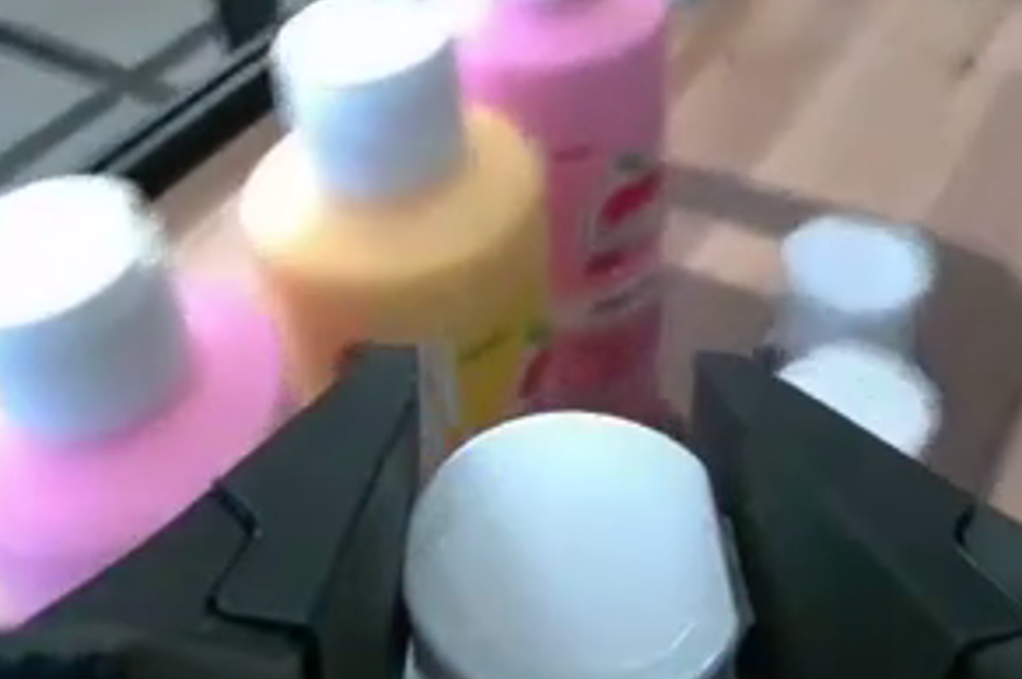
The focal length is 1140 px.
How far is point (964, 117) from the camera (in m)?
0.415
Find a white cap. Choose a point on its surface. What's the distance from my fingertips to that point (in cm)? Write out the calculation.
Where the fingertips would meet: pixel (556, 425), depth ≈ 11.0 cm
White cap: pixel (50, 292), depth ≈ 13.0 cm
Ahead = object depth - fingertip depth = 13.0 - 11.0 = 2.0 cm
Right of the fingertips ≈ -5.6 cm
Down from the fingertips ≈ -1.2 cm
Distance = √(ahead² + right² + down²) = √(2.0² + (-5.6)² + (-1.2)²) = 6.1 cm
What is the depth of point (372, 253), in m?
0.172
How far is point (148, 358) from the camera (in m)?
0.139
